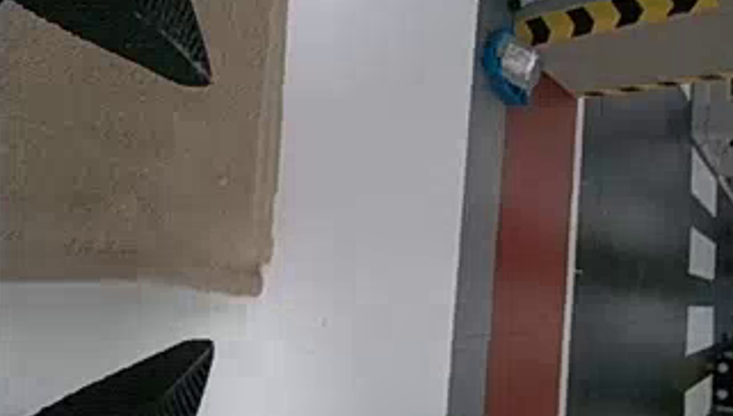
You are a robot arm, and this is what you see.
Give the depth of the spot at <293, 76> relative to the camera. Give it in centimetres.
That's 32.0 cm.
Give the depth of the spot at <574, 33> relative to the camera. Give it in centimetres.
That's 205.8 cm.
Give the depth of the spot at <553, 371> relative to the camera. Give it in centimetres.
That's 262.9 cm.
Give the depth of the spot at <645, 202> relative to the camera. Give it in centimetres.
That's 407.0 cm.
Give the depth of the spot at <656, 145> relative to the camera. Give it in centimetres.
That's 434.8 cm.
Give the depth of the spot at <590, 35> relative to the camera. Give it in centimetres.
That's 208.2 cm.
